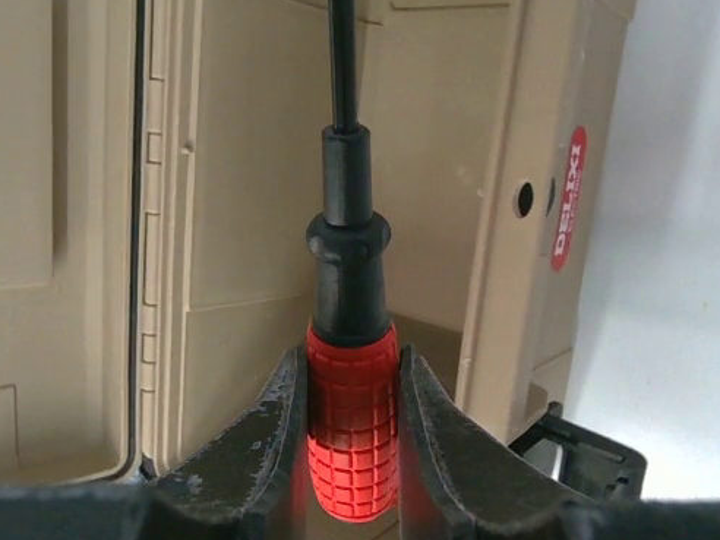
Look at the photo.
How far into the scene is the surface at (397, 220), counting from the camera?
48.5 cm

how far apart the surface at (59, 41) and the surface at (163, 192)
9.8 cm

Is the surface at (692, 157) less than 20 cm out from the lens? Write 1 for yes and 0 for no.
0

